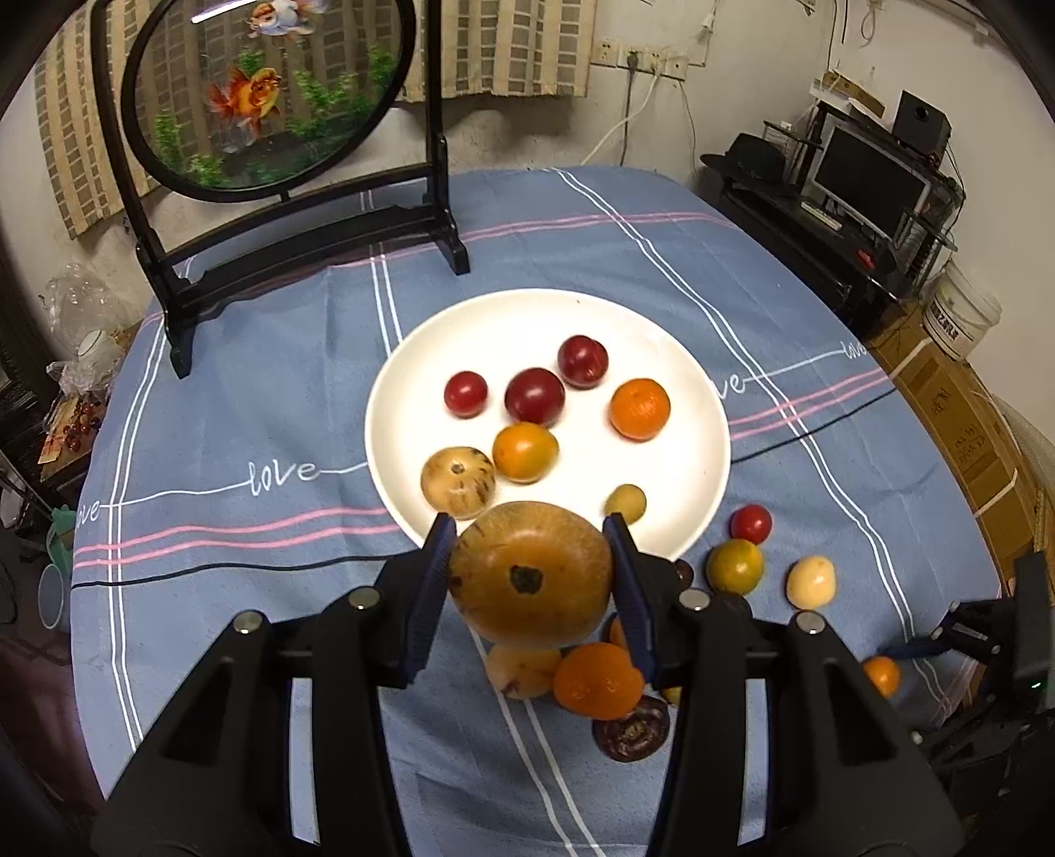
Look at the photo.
**Question:** Depth of the black stand @ column 324, row 242 from the viewer in m? Answer in a sentence.
**Answer:** The black stand @ column 324, row 242 sits 0.382 m from the camera.

**Question:** Depth of the white plate @ column 500, row 334 from the viewer in m? Answer in a sentence.
**Answer:** The white plate @ column 500, row 334 sits 0.338 m from the camera.

**Question:** Depth of the large brown round fruit @ column 529, row 566 from the viewer in m? Answer in a sentence.
**Answer:** The large brown round fruit @ column 529, row 566 sits 0.097 m from the camera.

**Question:** Depth of the tangerine @ column 639, row 409 from the viewer in m? Answer in a sentence.
**Answer:** The tangerine @ column 639, row 409 sits 0.271 m from the camera.

**Question:** Ignore everything else; how wide is the tangerine @ column 639, row 409 in m? Answer in a sentence.
**Answer:** The width across the tangerine @ column 639, row 409 works out to 0.043 m.

